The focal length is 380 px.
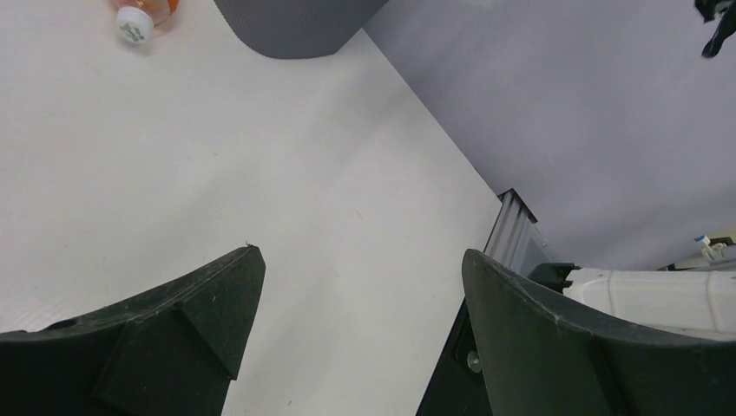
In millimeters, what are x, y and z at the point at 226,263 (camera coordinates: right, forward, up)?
(-46, 118, -16)

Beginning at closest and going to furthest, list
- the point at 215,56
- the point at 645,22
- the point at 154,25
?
the point at 154,25, the point at 215,56, the point at 645,22

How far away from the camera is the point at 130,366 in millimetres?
70

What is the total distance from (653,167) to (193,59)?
735 millimetres

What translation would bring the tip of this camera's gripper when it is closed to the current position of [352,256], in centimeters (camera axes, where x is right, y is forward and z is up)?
(-2.1, 32.9, -3.9)

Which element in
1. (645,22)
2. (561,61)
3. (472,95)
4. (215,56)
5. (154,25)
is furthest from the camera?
(472,95)

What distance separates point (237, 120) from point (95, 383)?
0.423 metres

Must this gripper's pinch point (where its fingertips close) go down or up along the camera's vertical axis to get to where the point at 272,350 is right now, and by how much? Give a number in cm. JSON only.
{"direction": "down", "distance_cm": 12.2}

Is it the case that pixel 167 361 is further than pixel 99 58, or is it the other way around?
pixel 99 58

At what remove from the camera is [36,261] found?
288mm

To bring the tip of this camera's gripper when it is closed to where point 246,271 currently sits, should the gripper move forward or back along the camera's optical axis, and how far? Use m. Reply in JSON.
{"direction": "back", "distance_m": 0.019}

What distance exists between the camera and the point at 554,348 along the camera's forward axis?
7.3 cm

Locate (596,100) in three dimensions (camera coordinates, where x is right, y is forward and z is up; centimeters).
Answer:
(37.2, 62.1, 18.7)

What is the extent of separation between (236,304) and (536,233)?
782mm

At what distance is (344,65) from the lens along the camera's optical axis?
0.602 metres

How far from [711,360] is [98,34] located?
1.653ft

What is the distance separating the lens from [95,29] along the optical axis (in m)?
0.379

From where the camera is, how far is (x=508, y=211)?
754mm

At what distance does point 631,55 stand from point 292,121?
1.694 ft

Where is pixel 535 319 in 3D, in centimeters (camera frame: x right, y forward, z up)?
(3.5, 8.2, -2.3)

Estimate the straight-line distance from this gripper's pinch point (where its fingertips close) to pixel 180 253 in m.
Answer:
0.272

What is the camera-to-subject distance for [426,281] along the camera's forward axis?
1.785 ft

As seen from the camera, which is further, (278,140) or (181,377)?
(278,140)

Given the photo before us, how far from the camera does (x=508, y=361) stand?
0.322 ft

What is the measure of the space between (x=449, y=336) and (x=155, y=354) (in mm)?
503

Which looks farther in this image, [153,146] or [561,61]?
[561,61]

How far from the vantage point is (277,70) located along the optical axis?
0.511m
